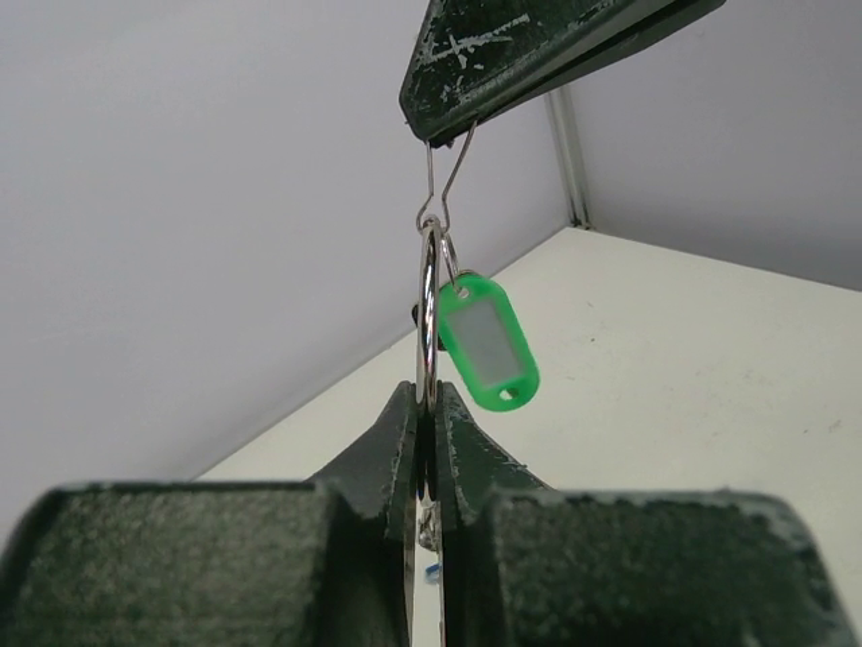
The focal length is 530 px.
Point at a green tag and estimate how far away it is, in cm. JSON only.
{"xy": [489, 343], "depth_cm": 15.8}
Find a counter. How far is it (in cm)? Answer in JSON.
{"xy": [701, 376], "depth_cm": 57.7}
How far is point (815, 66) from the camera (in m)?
0.570
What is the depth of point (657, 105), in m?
0.747
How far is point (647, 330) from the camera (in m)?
0.665
